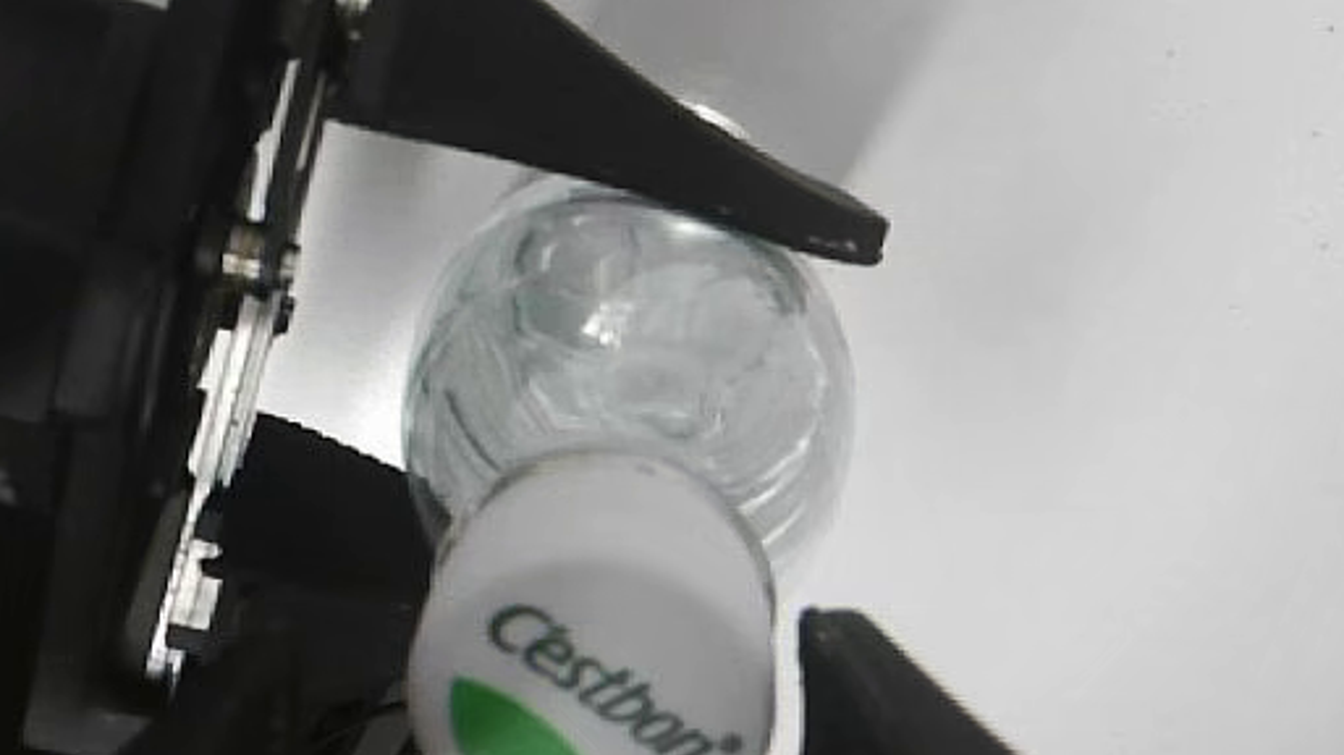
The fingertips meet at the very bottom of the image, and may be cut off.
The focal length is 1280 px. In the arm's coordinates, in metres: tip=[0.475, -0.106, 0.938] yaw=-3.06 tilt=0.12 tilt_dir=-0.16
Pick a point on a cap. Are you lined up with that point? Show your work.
Cap: pixel (598, 690)
Going straight down, the gripper lands at: (552, 720)
Offset right in the image ≈ 0.005 m
Offset up in the image ≈ 0.014 m
Image right, in the arm's axes = (cos(yaw), sin(yaw)) = (cos(-3.06), sin(-3.06)) = (-0.997, -0.082)
Image up, in the arm's axes = (-sin(yaw), cos(yaw)) = (0.082, -0.997)
Move = offset right × image right + offset up × image up = 0.005 × (-0.997, -0.082) + 0.014 × (0.082, -0.997) = (-0.004, -0.014) m
Goal = tip + move = (0.475, -0.106) + (-0.004, -0.014) = (0.471, -0.120) m
Length of the move = √((-0.004)² + (-0.014)²) = 0.015 m
Lined up (within 0.02 m)? 0.015 < 0.02, so yes
